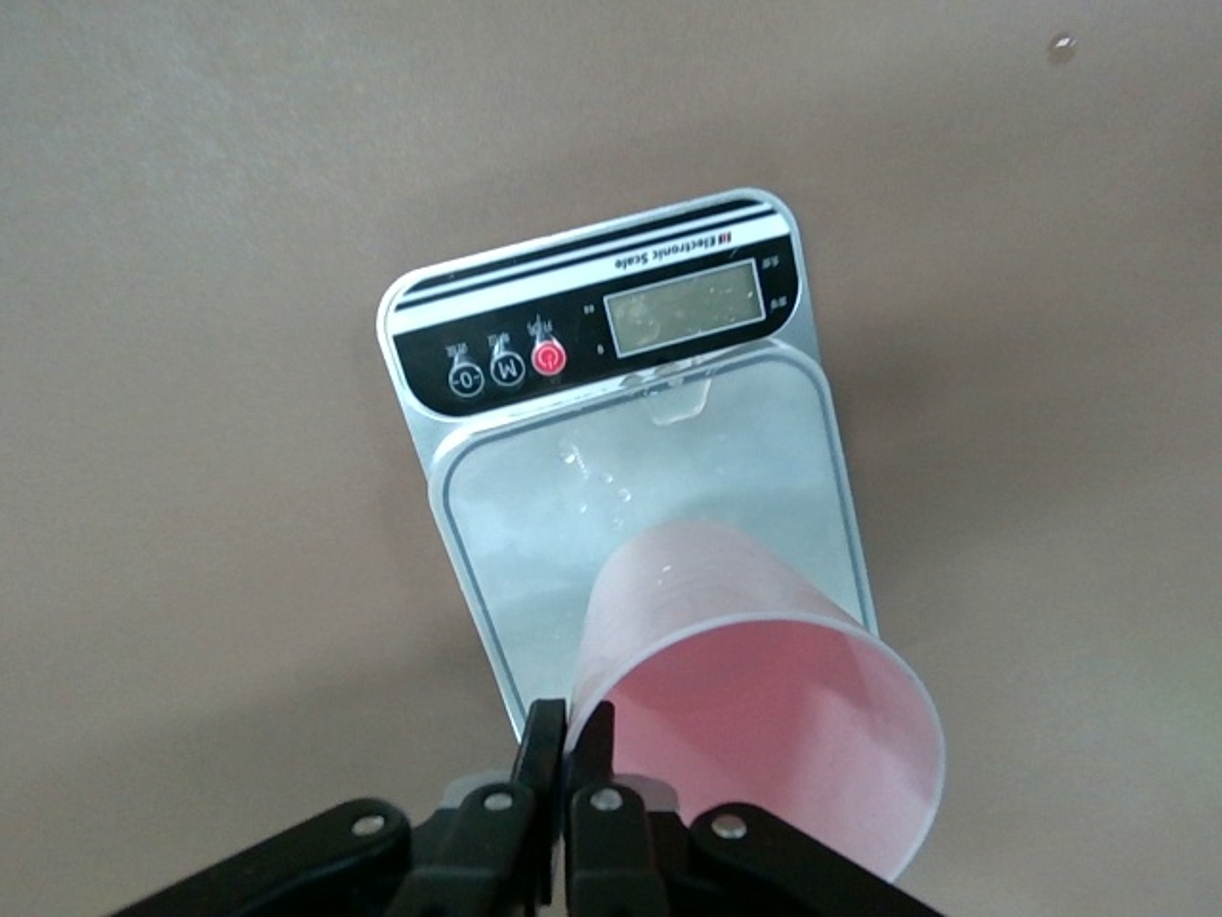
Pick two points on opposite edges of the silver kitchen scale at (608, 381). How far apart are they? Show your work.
True size ≈ 14.2 cm
Edges: (434, 511), (829, 398)
Size in the image = √((829 - 434)² + (511 - 398)²) = 411 px
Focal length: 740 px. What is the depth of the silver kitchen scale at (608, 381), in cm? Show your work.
Depth = focal length × true size / size in the image = 740 × 14.2 / 411 = 25.6 cm
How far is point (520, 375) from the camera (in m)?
0.254
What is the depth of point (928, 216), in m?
0.281
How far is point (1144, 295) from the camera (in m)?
0.303
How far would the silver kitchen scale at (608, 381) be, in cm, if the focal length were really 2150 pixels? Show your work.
Depth = focal length × true size / size in the image = 2150 × 14.2 / 411 = 74.3 cm
